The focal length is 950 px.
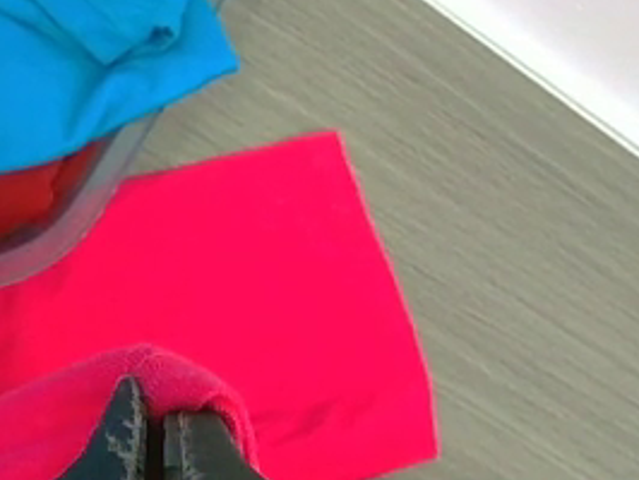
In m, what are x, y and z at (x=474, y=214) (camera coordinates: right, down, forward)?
(0.091, -0.014, 0.587)

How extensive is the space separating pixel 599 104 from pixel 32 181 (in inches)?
15.30

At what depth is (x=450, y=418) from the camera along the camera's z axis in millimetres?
548

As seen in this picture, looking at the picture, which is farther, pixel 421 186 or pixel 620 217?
pixel 620 217

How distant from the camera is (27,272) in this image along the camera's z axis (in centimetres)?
39.1

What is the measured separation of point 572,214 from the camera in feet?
2.025

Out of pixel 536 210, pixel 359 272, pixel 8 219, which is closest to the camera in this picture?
pixel 8 219

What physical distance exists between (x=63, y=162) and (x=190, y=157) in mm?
109

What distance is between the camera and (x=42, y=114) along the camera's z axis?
0.404 meters

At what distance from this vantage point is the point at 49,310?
46.4 centimetres

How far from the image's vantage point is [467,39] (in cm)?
61.6

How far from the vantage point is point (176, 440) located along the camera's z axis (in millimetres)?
114

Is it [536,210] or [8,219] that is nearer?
[8,219]

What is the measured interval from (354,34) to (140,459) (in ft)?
1.635

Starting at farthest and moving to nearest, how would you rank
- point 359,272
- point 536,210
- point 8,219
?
point 536,210, point 359,272, point 8,219

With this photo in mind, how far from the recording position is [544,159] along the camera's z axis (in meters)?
0.618

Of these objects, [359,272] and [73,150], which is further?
[359,272]

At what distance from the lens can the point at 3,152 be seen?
391 millimetres

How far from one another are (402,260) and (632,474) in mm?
194

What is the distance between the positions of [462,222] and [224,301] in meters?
0.161

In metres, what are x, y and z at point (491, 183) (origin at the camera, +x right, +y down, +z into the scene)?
(0.102, -0.034, 0.597)

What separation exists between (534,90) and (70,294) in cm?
32.8

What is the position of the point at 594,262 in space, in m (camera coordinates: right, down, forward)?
(0.169, 0.015, 0.616)
